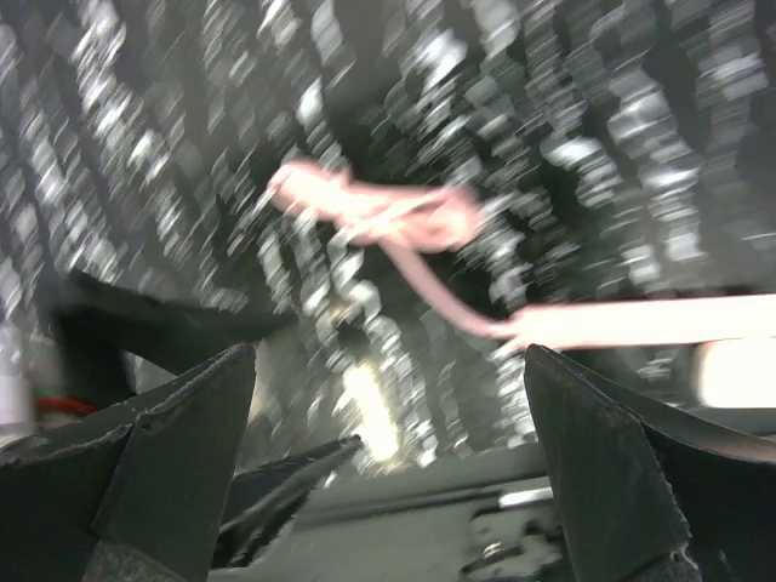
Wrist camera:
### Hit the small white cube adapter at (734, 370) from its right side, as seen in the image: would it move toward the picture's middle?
Yes.

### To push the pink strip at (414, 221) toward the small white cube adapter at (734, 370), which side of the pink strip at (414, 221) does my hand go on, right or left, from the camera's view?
Left.

